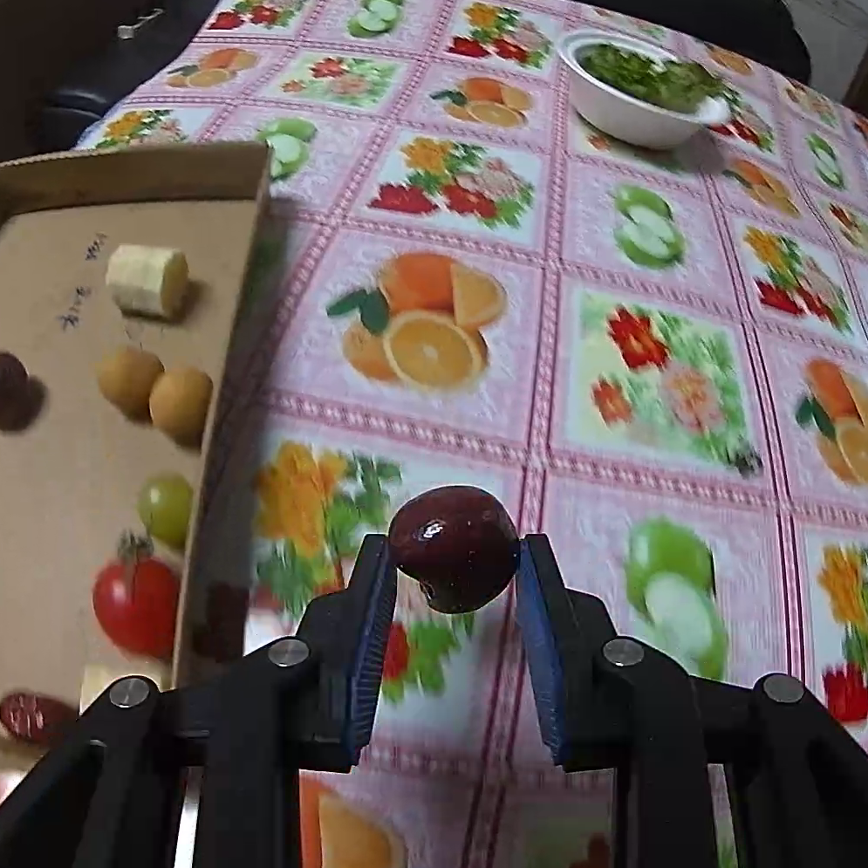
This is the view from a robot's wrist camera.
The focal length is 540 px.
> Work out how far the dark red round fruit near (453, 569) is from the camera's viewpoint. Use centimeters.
11.2 centimeters.
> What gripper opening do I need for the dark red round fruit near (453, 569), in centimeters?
2.6 centimeters.
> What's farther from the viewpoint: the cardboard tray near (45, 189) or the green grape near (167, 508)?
The cardboard tray.
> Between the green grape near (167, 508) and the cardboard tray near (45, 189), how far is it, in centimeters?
24.7 centimeters.
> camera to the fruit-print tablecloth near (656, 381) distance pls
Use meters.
0.246 meters.
